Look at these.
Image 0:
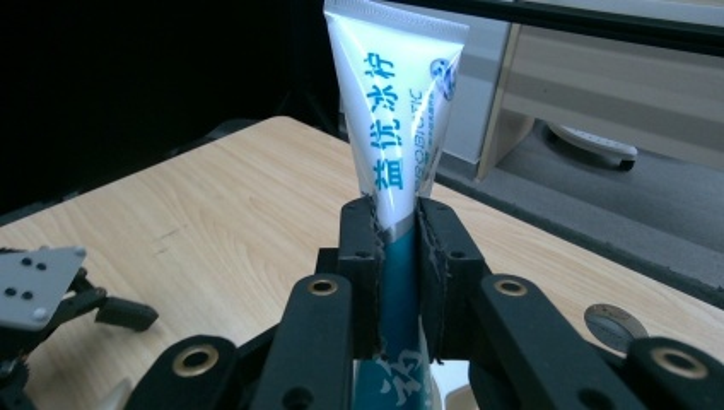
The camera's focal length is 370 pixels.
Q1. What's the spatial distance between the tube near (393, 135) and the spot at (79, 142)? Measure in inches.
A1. Best guess: 46.5 inches.

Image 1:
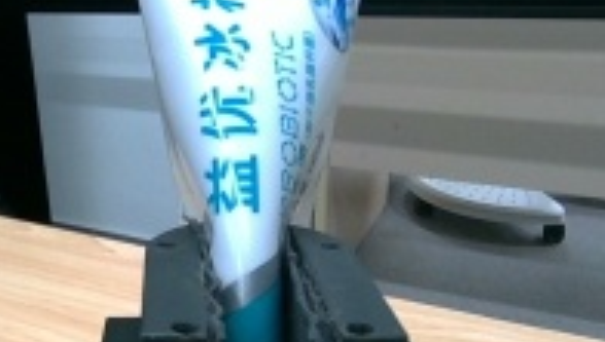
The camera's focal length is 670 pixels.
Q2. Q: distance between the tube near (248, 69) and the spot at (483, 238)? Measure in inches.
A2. Around 71.9 inches.

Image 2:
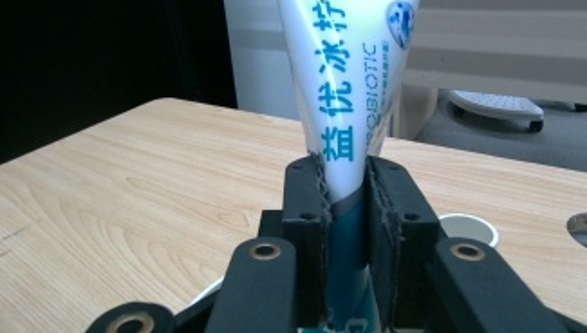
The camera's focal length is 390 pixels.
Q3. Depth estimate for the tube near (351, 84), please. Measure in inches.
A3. 3.7 inches or so.

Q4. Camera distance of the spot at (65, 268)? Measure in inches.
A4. About 10.9 inches from the camera.

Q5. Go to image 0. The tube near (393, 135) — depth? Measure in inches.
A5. I'd say 3.8 inches.

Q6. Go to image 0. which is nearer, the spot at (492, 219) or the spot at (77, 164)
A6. the spot at (492, 219)

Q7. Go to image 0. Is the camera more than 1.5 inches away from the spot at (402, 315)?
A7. Yes.

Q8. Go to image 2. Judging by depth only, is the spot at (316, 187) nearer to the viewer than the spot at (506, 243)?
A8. Yes.

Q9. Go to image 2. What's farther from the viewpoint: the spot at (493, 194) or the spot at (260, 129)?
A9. The spot at (260, 129).

